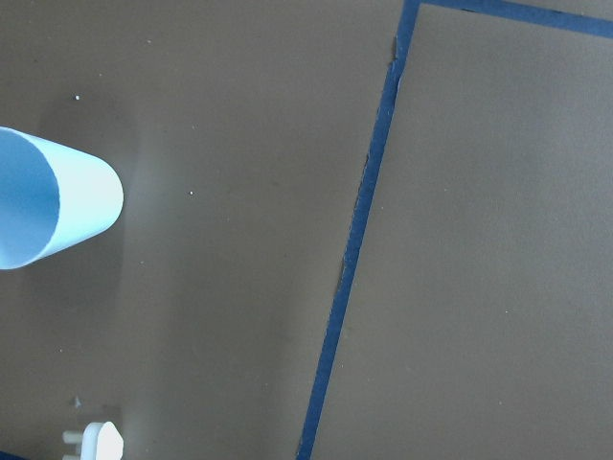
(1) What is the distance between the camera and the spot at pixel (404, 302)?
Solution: Depth: 11.9 inches.
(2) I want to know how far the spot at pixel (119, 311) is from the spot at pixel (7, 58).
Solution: I get 7.9 inches.
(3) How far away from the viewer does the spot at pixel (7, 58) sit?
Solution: Roughly 12.5 inches from the viewpoint.
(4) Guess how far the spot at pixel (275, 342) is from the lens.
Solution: 12.4 inches.
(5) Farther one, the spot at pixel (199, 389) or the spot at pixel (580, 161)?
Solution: The spot at pixel (199, 389), I'd say.
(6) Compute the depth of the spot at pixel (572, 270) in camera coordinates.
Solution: About 11.4 inches from the camera.
